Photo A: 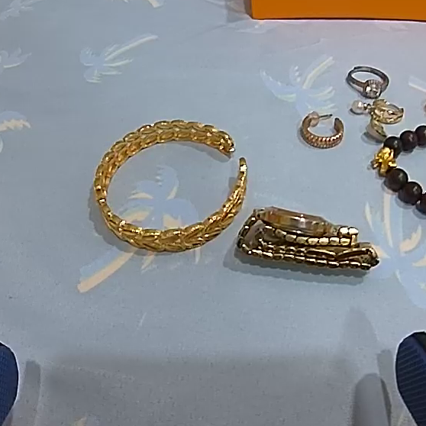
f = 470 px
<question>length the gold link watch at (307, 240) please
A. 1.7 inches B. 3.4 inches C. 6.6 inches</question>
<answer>A</answer>
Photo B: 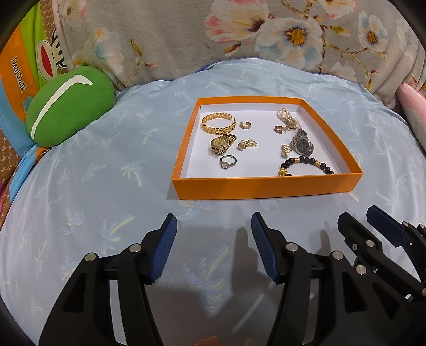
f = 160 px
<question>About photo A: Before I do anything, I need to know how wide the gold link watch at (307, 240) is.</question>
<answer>0.6 inches.</answer>
